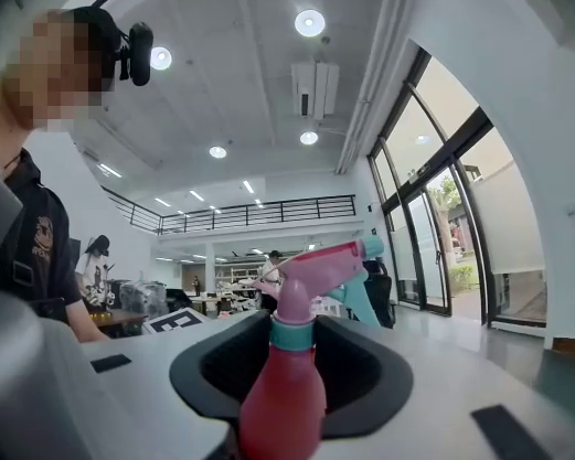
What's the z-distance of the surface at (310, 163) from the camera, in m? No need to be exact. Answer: About 5.0m
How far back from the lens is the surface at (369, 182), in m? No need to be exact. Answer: About 4.1m
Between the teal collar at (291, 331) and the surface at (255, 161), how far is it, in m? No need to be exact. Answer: About 5.5m
